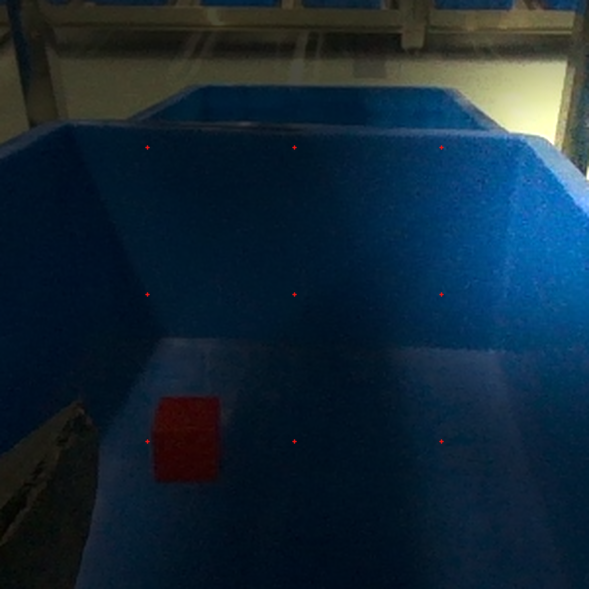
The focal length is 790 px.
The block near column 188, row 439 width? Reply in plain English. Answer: For the block near column 188, row 439, the width is 0.039 meters.
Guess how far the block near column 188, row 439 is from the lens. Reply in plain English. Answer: The z-distance from the camera to the block near column 188, row 439 is 0.436 meters.
